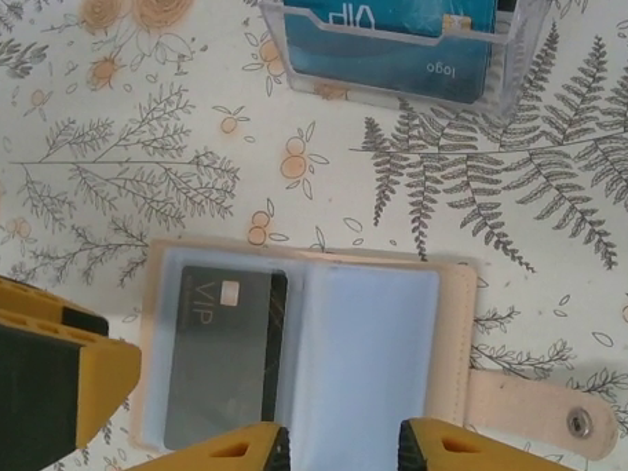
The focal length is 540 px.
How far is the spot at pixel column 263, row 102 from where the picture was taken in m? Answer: 0.269
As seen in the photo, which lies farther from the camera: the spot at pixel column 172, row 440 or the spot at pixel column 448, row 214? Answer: spot at pixel column 172, row 440
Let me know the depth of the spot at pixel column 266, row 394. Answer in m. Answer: 0.250
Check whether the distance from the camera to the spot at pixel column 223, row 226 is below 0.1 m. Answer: no
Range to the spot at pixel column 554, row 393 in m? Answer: 0.204
